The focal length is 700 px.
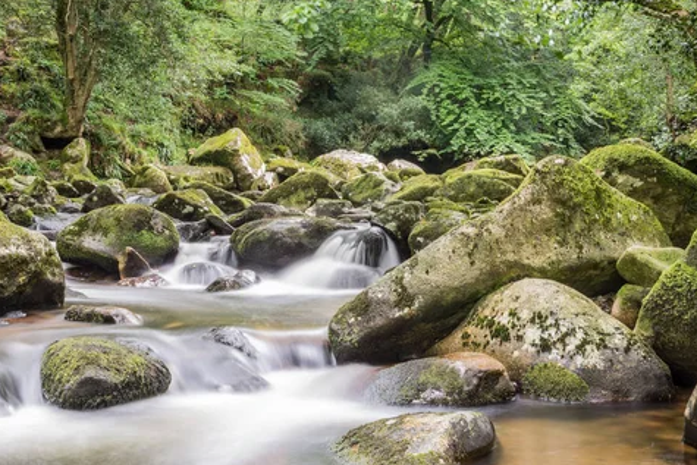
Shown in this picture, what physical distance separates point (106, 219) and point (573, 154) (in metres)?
21.2

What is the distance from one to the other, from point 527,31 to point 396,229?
1658 cm

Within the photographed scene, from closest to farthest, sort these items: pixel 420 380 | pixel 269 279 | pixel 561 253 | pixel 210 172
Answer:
pixel 420 380
pixel 561 253
pixel 269 279
pixel 210 172

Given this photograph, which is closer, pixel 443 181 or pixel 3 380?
pixel 3 380

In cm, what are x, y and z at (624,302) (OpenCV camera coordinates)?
(251, 64, 646)

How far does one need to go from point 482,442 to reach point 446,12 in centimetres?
2432

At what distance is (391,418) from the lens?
4.49 m

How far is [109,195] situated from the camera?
44.8 feet

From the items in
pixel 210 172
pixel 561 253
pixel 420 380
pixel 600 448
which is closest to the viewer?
pixel 600 448

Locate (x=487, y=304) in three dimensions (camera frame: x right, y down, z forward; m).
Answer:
(1.24, 0.64, 6.24)

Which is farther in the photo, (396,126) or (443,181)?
(396,126)

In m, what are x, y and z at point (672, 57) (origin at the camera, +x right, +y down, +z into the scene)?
(5.93, -3.19, 13.01)

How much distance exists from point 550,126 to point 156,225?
66.0ft

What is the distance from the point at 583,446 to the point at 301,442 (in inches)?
75.2

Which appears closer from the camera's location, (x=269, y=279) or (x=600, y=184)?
(x=600, y=184)

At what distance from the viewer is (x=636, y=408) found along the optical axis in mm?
5357

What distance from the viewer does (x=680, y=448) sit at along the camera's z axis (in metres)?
4.49

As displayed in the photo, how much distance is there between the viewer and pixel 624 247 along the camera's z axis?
6.79 m

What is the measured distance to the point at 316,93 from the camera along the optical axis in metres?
30.0

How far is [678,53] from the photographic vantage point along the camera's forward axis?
11224 millimetres

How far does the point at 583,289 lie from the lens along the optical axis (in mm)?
6863

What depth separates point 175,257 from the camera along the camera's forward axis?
11018mm

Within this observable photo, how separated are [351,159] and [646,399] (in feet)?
60.2
